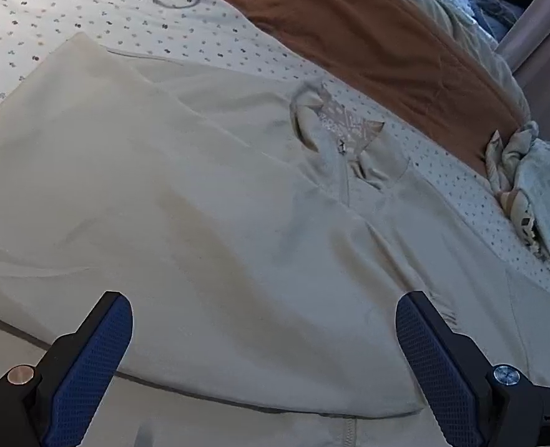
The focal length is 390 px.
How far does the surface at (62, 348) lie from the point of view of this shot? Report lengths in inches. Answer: 3.2
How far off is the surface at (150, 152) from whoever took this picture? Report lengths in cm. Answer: 31.2
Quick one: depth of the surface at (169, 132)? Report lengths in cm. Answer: 33.6
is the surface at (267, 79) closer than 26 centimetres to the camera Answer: nope
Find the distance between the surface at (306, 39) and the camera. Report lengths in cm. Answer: 60.4
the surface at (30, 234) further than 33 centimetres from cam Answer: nope
